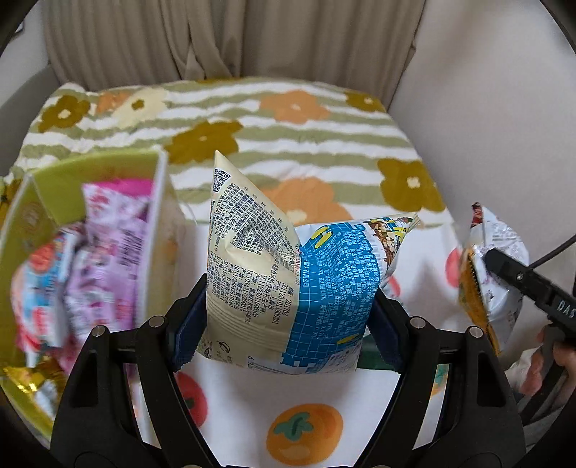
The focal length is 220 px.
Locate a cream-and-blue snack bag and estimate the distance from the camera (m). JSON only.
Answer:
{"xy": [288, 281], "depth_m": 0.085}

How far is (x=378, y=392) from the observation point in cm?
20.0

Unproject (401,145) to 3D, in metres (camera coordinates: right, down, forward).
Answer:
(0.474, -0.316, 0.803)

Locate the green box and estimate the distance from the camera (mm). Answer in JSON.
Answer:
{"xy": [155, 230], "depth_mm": 168}

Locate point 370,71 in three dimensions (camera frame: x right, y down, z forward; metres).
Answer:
(0.486, -0.887, 1.026)

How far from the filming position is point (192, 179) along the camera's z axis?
1.892 ft

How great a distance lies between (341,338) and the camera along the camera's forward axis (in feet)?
0.292

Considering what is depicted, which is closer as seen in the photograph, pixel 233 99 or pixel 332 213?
pixel 332 213

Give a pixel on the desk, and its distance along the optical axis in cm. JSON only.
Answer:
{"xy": [305, 396], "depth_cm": 19.6}

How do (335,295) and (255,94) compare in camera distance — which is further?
(255,94)

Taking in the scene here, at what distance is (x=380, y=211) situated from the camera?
0.605m

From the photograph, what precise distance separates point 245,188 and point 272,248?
0.094 ft

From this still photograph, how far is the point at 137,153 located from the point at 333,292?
0.239 metres

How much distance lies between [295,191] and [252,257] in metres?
0.535

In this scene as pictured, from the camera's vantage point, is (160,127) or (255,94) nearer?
(160,127)

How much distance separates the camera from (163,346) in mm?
60

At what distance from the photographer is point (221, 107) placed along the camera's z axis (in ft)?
2.598

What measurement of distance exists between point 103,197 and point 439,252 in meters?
0.509

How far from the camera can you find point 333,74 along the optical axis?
1.082 meters

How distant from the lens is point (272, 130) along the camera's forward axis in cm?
74.1
